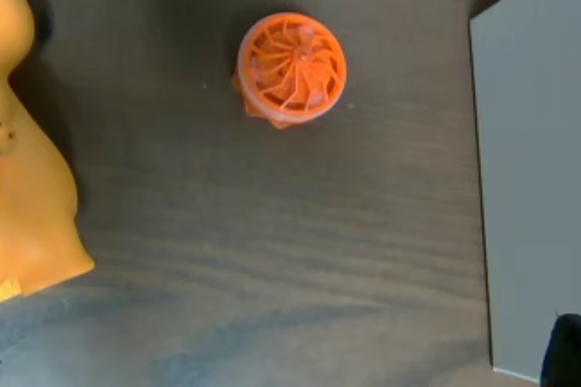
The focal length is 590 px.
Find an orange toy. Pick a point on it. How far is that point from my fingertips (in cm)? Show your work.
Where the fingertips would meet: pixel (255, 345), depth: about 9.5 cm
Orange toy: pixel (289, 76), depth: about 26.5 cm
Forward = object depth - fingertip depth = 26.5 - 9.5 = 17.0 cm
Right of the fingertips: about 1.4 cm
Down from the fingertips: about -6.2 cm
Straight-line distance = sqrt(forward^2 + right^2 + down^2) = sqrt(17.0^2 + 1.4^2 + (-6.2)^2) = 18.1 cm
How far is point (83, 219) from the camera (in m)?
0.256
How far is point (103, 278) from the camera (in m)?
0.254
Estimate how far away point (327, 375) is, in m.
0.269
